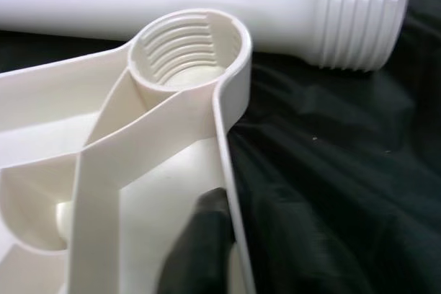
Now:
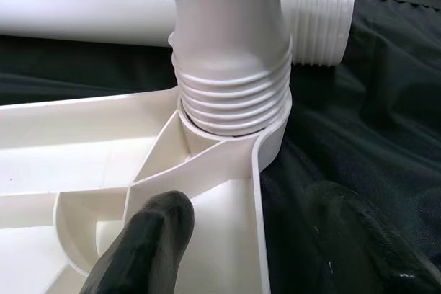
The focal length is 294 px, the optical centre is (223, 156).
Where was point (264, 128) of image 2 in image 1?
moved
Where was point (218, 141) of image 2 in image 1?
moved
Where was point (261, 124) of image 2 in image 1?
moved
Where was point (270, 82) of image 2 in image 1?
moved
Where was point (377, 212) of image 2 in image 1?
on the gripper
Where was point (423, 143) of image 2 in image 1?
out of view
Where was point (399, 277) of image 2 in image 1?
on the gripper
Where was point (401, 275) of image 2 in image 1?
on the gripper
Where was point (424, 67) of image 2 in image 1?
out of view
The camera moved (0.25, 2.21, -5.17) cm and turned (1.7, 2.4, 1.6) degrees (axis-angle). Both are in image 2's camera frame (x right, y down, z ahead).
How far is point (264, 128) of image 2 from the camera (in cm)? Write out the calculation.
Same point in image 1: it moved, so can't triangulate
Estimated depth ≈ 14.1 cm
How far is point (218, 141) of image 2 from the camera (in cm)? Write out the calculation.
Same point in image 1: it moved, so can't triangulate
Estimated depth ≈ 14.0 cm
